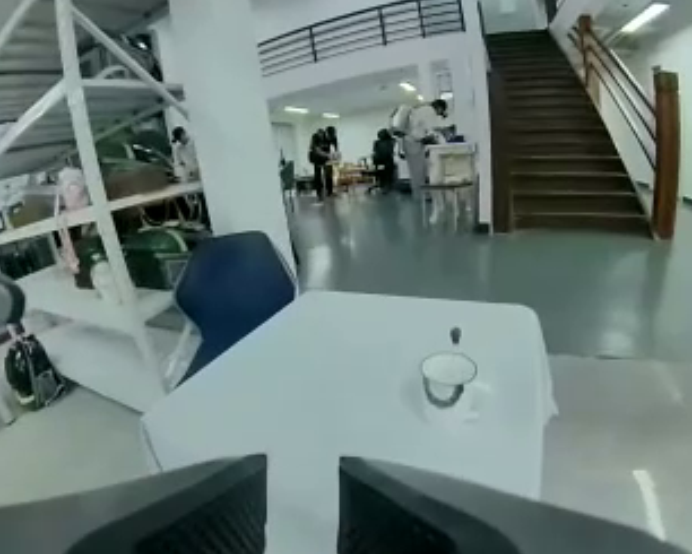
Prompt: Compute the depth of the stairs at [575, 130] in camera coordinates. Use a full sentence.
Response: From the lens, the stairs at [575, 130] are about 3.28 m away.

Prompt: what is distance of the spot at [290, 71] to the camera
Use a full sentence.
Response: The distance between the lens and the spot at [290, 71] is 6.54 m.

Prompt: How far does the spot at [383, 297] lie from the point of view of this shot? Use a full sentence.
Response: The spot at [383, 297] lies at roughly 0.94 m from the camera.

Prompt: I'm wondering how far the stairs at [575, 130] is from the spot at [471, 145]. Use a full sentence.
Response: Measured in 3D, the distance from the spot at [471, 145] to the stairs at [575, 130] is 1.46 m.

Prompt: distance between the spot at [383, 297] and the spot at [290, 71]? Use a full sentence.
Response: The direct distance between the spot at [383, 297] and the spot at [290, 71] works out to 7.22 m.

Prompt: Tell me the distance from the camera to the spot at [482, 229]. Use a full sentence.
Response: From where the picture was taken, the spot at [482, 229] is about 2.87 m away.

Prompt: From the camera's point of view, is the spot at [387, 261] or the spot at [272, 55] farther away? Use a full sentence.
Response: Out of the spot at [272, 55] and the spot at [387, 261], the one further from the camera is the spot at [272, 55].

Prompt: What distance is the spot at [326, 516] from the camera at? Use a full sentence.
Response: Looking through the camera, the spot at [326, 516] is about 0.36 m away.

